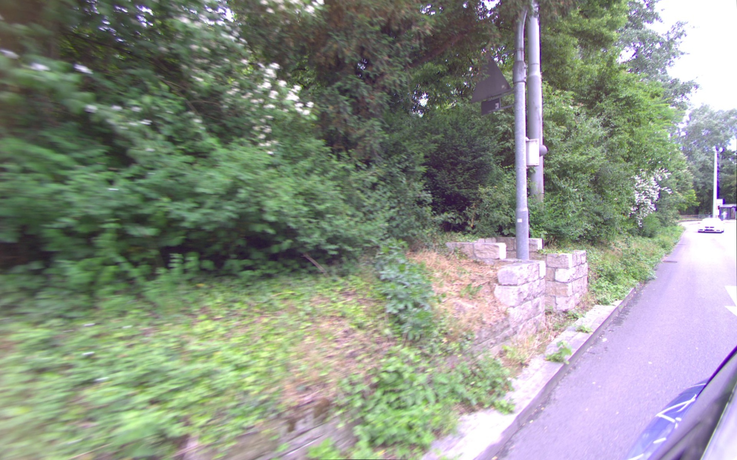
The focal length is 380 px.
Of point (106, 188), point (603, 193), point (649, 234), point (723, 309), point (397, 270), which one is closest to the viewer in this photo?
point (106, 188)

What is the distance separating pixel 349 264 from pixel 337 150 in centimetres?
155

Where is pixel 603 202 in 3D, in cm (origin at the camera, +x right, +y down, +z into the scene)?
(741, -69, 1175)

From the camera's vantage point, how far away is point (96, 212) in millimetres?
2329

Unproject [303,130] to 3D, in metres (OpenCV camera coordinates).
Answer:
(-0.66, -1.00, 4.17)

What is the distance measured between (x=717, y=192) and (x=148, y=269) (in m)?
100

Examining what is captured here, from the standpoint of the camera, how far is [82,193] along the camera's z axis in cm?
219

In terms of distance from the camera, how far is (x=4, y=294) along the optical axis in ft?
6.99

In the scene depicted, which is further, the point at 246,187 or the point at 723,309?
the point at 723,309

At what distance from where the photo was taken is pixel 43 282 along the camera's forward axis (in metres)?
2.28

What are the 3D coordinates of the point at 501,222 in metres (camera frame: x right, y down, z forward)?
(2.65, -0.07, 7.33)

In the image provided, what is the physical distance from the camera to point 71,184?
2394mm

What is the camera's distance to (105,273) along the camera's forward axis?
2.38 m

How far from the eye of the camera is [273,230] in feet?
10.6

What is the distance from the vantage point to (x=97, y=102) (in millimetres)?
2503

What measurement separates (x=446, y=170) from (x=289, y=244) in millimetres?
4627

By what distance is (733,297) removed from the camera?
7658 mm

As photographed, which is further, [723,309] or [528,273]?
[723,309]

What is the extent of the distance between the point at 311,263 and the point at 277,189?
92cm

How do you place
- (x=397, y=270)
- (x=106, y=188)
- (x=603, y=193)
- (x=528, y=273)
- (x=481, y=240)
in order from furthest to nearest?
(x=603, y=193) > (x=481, y=240) > (x=528, y=273) > (x=397, y=270) > (x=106, y=188)

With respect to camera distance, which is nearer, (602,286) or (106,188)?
(106,188)

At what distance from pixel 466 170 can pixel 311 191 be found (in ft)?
15.6

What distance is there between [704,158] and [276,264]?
9096 cm
